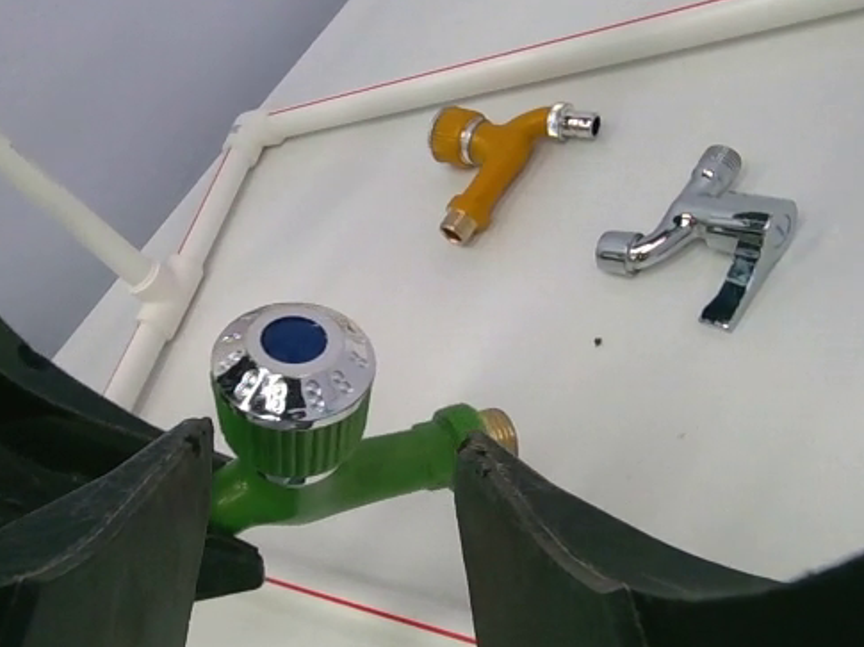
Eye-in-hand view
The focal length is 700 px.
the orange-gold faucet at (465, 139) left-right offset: Right by 0.081 meters.
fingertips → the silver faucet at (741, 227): 0.270 meters.
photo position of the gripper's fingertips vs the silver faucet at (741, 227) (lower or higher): Lower.
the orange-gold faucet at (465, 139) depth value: 0.454 meters.
